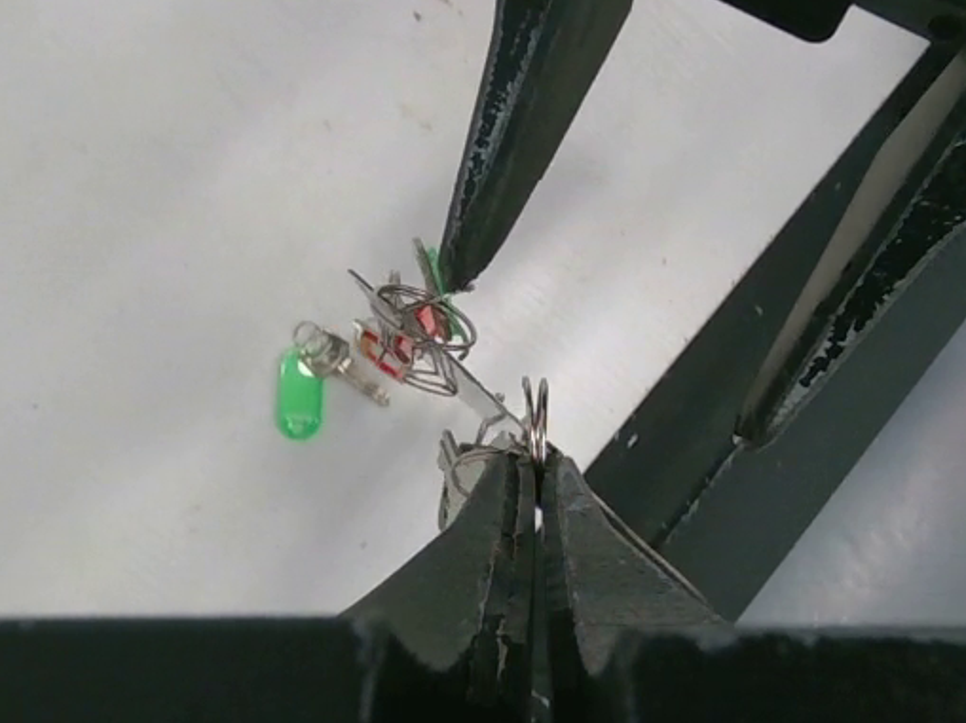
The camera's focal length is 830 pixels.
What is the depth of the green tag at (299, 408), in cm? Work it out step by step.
Actual size ≈ 4.0 cm
Edge pixels: (298, 439), (302, 361)
Apparent size = √((302 − 298)² + (439 − 361)²) = 78 px
Distance from the camera = focal length × actual size / apparent size = 830 × 4.0 / 78 = 42.6 cm
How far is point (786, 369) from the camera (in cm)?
12.7
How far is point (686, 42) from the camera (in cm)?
47.5
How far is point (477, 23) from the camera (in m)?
0.45
